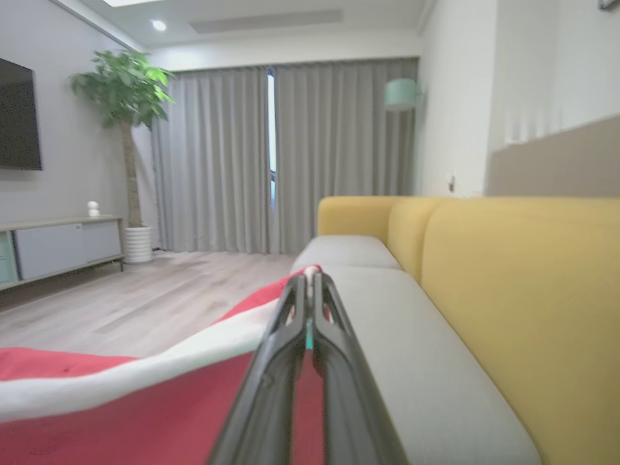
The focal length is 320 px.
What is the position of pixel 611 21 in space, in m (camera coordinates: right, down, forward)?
(1.064, -0.748, 1.129)

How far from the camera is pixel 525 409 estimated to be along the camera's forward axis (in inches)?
19.72

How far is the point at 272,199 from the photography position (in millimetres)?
3609

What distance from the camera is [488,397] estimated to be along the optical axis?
20.46 inches

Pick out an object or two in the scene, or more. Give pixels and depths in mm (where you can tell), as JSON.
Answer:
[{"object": "TV cabinet", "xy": [8, 252], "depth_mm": 1796}, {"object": "garment", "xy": [85, 400]}]

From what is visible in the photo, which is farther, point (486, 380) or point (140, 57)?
point (140, 57)

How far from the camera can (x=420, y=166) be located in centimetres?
305.7

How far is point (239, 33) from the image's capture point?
334.5 centimetres

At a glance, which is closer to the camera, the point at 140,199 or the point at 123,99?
the point at 123,99

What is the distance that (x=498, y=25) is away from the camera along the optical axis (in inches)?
58.29

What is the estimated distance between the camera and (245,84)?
3.520 m

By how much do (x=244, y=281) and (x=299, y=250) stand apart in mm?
1233

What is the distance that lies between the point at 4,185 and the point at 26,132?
1.322ft

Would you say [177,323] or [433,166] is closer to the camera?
[177,323]

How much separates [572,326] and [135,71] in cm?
349.4

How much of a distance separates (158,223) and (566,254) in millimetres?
3960

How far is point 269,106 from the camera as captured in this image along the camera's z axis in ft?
11.552

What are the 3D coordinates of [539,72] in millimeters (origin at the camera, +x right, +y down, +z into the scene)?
(1033, -722, 1470)
